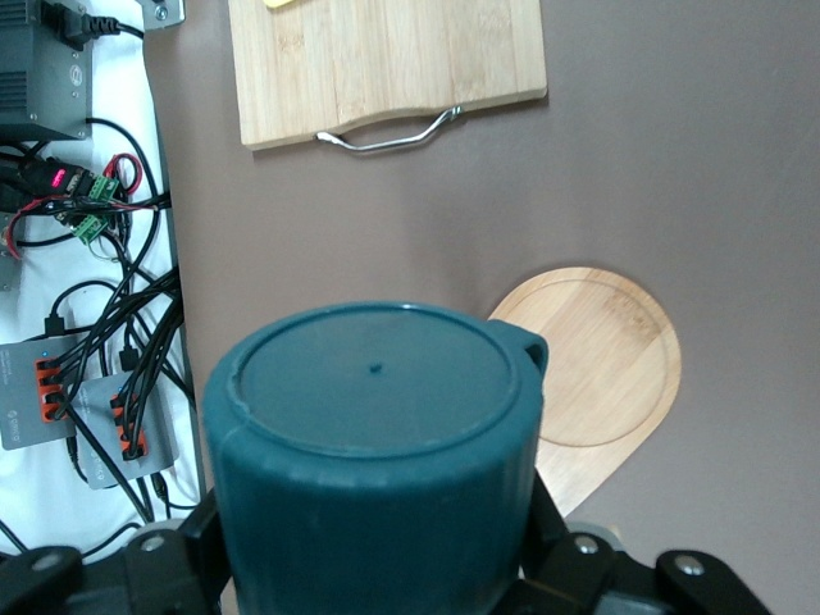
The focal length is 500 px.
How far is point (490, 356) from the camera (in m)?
0.12
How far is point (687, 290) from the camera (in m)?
0.34
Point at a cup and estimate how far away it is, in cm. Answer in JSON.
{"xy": [370, 460], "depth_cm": 8.6}
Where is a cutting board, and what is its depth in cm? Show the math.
Pixel: (385, 65)
Edges: (235, 76), (543, 50)
Size in the image = sqrt((543 - 235)^2 + (76 - 50)^2) = 309 px
Real size: about 23.9 cm
Distance = focal length * real size / size in the image = 500 * 23.9 / 309 = 38.7 cm
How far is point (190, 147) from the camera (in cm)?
42.8
